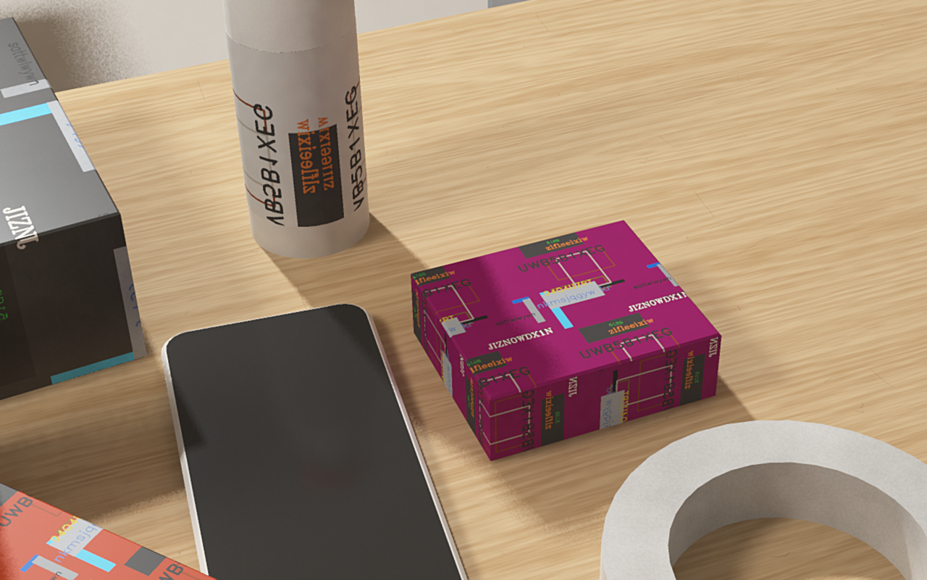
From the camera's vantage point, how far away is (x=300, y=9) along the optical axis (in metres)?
0.55

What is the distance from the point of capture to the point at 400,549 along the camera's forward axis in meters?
0.48

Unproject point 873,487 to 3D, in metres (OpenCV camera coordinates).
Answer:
(0.123, 0.059, 0.474)

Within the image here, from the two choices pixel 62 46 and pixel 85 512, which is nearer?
pixel 85 512

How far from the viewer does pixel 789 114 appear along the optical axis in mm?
690

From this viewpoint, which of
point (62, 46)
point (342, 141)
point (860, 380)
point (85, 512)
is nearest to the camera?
point (85, 512)

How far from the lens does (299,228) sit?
1.982 feet

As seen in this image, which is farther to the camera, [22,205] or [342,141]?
[342,141]

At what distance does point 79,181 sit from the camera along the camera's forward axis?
1.785 feet

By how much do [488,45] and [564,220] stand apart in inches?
5.86

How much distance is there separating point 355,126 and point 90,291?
11.9 cm

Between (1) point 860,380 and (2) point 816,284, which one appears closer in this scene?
(1) point 860,380

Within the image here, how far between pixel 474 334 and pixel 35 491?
6.01 inches

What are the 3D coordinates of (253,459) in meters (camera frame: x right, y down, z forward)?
(-0.068, 0.055, 0.511)

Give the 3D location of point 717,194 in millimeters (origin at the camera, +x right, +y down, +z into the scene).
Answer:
(104, -39, 642)

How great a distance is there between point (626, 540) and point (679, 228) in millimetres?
196

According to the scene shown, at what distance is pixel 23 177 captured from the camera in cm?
54.7

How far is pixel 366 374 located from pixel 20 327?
0.12 meters

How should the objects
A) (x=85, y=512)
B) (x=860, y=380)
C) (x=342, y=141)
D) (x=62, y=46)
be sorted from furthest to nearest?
(x=62, y=46) > (x=342, y=141) > (x=860, y=380) > (x=85, y=512)

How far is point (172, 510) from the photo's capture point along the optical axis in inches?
19.90

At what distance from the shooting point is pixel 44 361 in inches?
21.57

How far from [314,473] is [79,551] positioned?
0.372ft

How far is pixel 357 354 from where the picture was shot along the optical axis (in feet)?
1.81
